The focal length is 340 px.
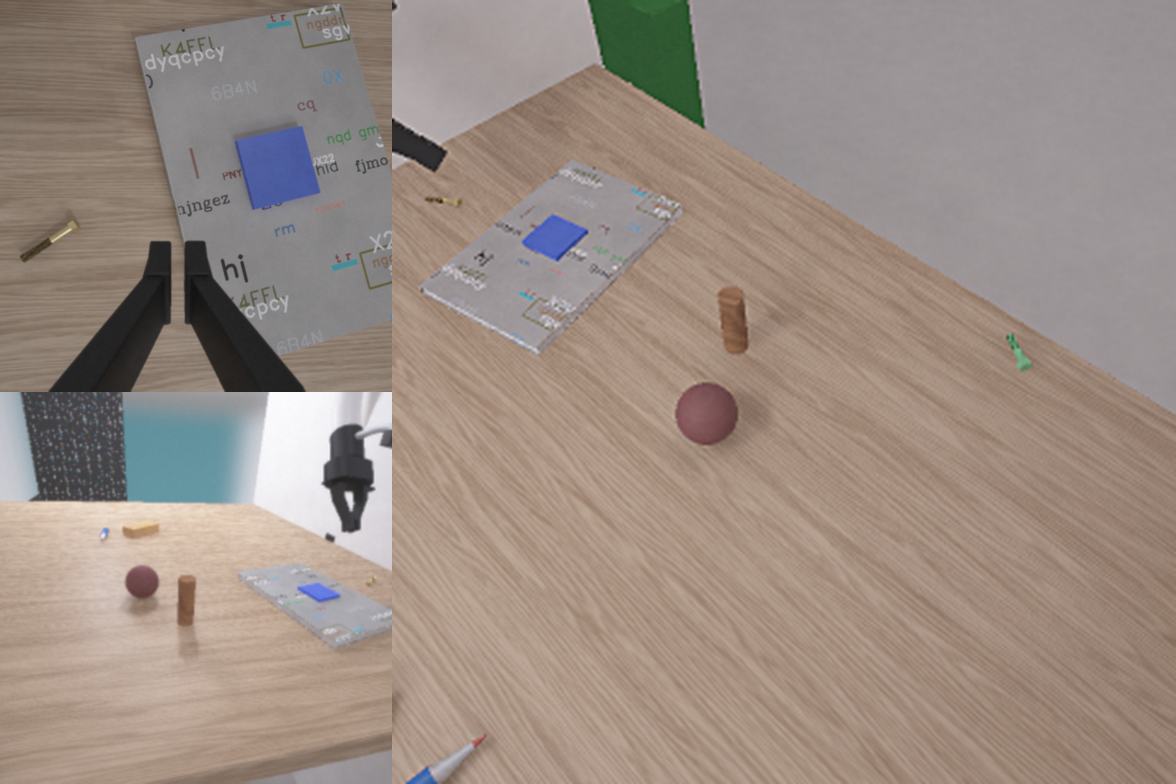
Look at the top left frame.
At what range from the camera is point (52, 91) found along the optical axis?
9.76 inches

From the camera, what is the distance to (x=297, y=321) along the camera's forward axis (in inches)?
9.67

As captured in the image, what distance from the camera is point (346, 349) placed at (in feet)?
0.857

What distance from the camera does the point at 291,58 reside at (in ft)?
0.869

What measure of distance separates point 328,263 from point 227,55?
0.174m

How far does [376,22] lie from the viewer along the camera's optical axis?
0.293 m

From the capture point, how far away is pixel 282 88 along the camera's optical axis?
0.261m

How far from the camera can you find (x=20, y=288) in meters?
0.232

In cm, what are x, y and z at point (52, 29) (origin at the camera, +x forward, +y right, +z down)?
(25.2, -10.8, -12.5)

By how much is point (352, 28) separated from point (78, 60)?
0.743 feet

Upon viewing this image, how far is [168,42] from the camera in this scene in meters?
0.252

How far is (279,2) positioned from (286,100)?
0.089m

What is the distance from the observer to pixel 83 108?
0.250 metres

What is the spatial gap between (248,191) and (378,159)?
10.9 cm

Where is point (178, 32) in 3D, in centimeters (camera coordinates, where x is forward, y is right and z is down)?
(25.4, -1.3, -12.3)

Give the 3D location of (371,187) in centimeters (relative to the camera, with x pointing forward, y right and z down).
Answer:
(26.4, 13.5, -0.6)
